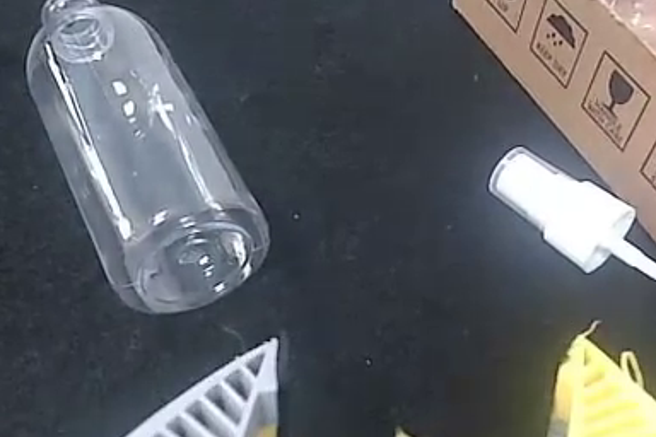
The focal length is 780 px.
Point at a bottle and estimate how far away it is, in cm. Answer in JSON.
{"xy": [178, 227], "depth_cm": 19.4}
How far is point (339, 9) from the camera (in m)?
0.31
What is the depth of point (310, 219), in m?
0.24
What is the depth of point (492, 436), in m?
0.20
